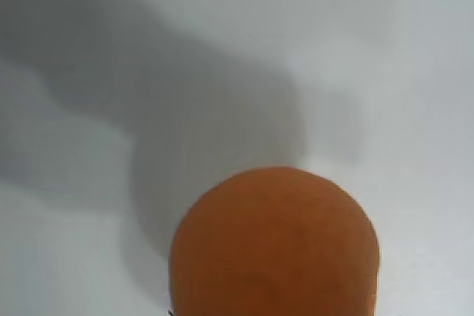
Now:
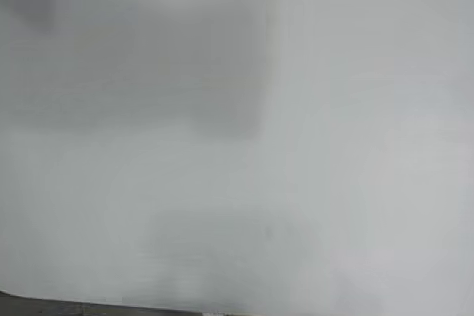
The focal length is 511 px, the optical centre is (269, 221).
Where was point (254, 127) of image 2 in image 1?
out of view
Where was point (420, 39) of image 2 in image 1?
out of view
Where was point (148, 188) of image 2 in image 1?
out of view
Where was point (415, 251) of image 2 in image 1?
out of view
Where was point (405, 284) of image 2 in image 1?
out of view
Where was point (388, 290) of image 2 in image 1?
out of view
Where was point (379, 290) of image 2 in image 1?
out of view
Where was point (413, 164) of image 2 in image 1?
out of view
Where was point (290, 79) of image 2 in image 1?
out of view
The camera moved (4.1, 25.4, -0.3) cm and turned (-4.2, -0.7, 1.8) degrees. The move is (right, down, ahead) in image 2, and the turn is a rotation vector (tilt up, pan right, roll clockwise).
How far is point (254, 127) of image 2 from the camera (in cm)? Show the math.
In image 1: out of view, so can't triangulate
Estimated depth ≈ 26.3 cm
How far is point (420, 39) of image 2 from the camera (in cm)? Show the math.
In image 1: out of view, so can't triangulate
Estimated depth ≈ 25.0 cm
